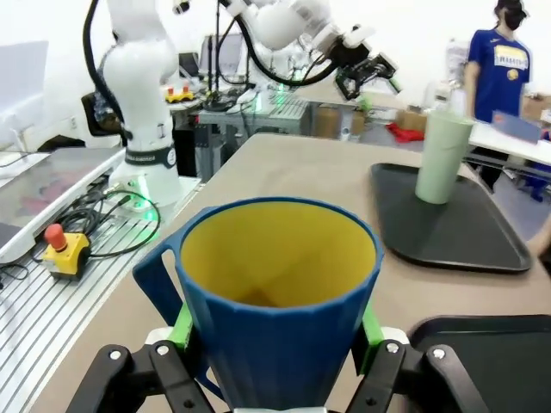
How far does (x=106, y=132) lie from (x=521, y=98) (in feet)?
9.364

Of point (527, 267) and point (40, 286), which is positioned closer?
point (527, 267)

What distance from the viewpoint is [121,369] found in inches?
3.17

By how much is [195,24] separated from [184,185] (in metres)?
3.610

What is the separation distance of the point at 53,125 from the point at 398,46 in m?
4.331

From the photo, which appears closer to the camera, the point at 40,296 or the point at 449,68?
the point at 40,296

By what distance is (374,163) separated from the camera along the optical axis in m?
0.688

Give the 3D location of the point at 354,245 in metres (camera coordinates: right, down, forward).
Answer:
(0.031, 0.013, 0.121)

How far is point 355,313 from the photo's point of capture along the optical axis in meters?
0.091

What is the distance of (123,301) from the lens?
0.308m

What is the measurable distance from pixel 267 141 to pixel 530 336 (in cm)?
69.7

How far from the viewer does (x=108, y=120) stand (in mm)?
1851

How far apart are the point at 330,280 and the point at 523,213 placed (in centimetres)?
321.3

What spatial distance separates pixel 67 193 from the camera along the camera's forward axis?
671 mm

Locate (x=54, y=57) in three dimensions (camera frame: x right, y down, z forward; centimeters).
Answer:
(-187.9, -132.4, 190.4)

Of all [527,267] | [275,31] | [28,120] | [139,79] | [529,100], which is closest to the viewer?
[527,267]

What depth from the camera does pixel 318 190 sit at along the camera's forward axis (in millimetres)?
553

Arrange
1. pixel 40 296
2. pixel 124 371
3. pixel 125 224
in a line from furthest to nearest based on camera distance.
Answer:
pixel 125 224 > pixel 40 296 > pixel 124 371

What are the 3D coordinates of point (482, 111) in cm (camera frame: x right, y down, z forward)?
(125.5, -62.0, 152.6)

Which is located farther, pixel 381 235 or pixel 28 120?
pixel 28 120

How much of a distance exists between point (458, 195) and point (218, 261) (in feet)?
1.931

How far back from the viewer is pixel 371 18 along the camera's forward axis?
3513 millimetres

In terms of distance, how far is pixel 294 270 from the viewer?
0.486 ft
